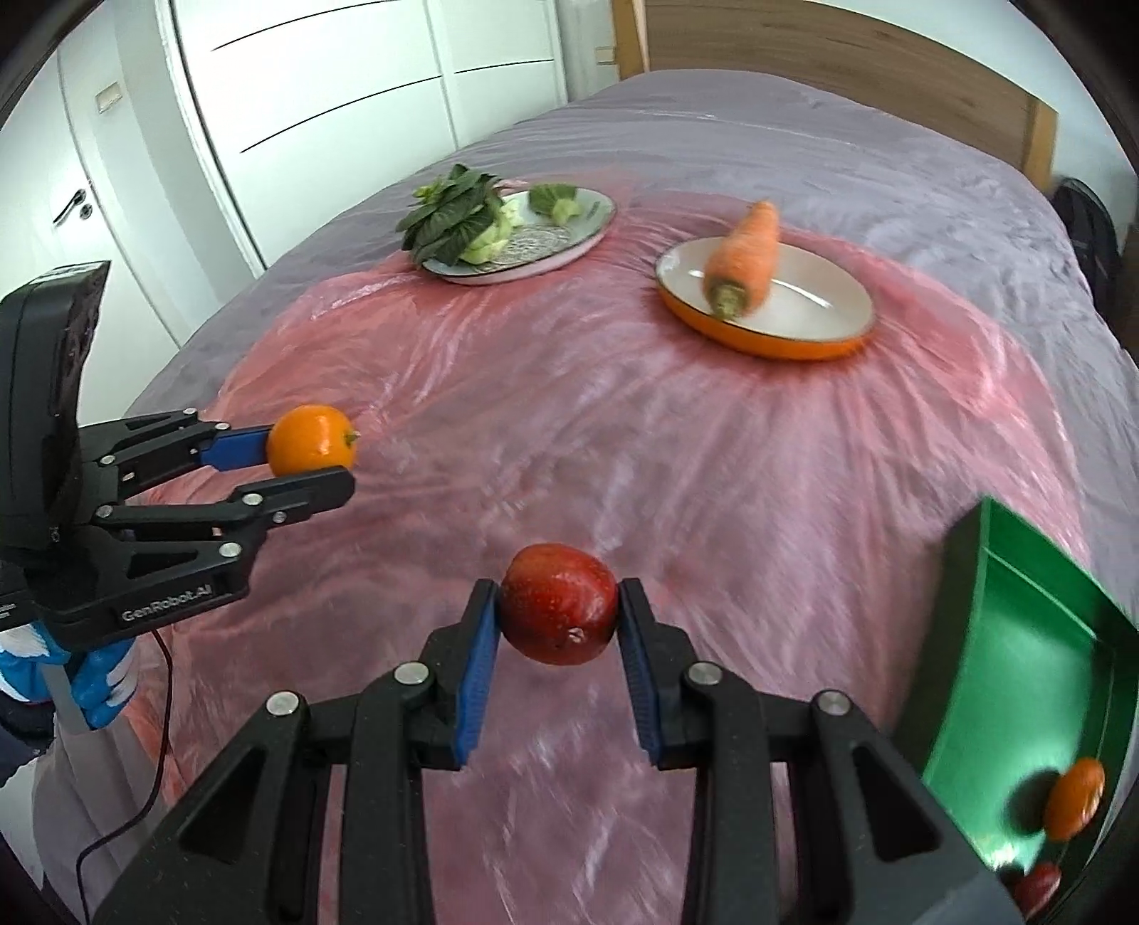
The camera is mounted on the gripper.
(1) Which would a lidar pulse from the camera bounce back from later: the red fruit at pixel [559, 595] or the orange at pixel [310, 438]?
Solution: the orange
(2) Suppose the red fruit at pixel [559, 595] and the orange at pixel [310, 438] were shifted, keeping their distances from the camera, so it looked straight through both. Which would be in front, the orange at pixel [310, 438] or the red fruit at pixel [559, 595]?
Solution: the red fruit
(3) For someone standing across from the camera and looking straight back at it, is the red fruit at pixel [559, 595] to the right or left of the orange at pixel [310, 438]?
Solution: left
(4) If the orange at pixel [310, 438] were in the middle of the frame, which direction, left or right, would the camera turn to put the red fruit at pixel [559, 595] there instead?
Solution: right
